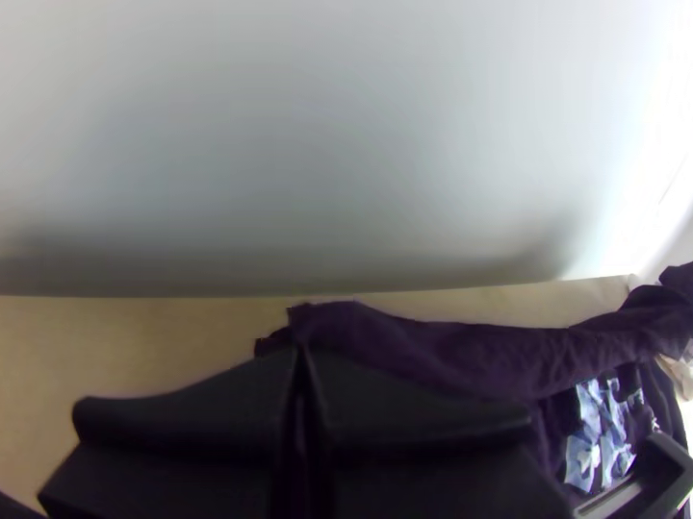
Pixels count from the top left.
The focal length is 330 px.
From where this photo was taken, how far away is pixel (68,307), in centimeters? 18.6 centimeters.
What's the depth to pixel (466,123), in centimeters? 32.4 centimeters.
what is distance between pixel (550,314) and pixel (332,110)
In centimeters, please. 34.3 centimeters.
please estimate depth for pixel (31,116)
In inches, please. 6.2 inches.
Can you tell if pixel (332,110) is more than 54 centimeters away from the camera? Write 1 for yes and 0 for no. 0
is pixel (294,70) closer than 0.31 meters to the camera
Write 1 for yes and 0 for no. 1
